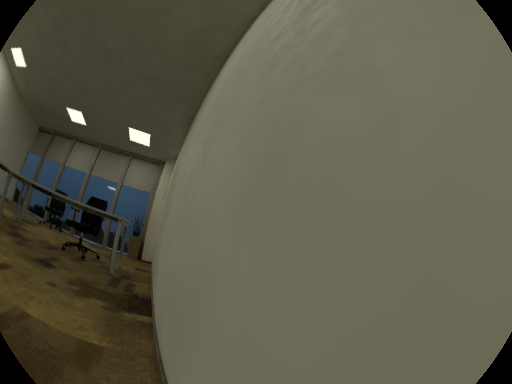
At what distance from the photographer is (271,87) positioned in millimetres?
187

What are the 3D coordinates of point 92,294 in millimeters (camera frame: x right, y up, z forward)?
(-1272, -797, 769)

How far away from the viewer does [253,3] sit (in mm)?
1023

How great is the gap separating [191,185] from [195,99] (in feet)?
8.245

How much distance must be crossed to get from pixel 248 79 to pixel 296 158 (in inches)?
11.18

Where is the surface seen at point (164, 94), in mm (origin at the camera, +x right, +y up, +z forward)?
(-1464, 1560, 2250)

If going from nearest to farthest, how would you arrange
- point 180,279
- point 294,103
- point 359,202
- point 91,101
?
point 359,202 → point 294,103 → point 180,279 → point 91,101

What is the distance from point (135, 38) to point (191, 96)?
1.304 metres

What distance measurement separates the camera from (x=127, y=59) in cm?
151.2

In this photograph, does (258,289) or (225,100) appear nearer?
(258,289)

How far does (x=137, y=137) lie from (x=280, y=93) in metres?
4.379

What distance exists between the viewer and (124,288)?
4.043 ft

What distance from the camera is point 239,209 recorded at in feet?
0.531

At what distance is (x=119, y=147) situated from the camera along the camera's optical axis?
3751mm

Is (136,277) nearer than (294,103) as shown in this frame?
No

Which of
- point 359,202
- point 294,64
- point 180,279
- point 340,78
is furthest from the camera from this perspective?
point 180,279

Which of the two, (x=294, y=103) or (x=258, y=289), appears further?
(x=294, y=103)

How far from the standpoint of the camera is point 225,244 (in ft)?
0.547

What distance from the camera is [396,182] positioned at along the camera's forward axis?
53mm

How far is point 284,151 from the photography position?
0.126 metres

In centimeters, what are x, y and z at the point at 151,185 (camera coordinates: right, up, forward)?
(-277.7, 17.3, 410.7)

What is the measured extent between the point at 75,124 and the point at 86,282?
451.1cm

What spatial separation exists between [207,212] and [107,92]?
143.07 inches
